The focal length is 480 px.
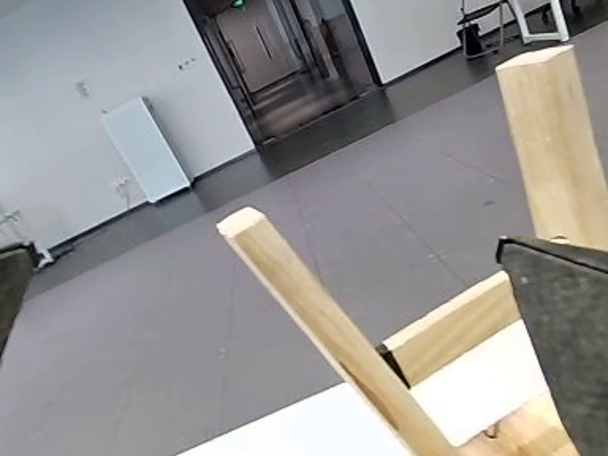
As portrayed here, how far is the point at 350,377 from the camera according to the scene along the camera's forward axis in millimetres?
175

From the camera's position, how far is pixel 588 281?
2.91 inches

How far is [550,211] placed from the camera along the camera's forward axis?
0.166 meters

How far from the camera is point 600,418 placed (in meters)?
0.073

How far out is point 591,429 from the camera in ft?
0.246

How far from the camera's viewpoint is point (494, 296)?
0.728ft

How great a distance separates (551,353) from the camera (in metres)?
0.084

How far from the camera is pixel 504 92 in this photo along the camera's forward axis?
160mm
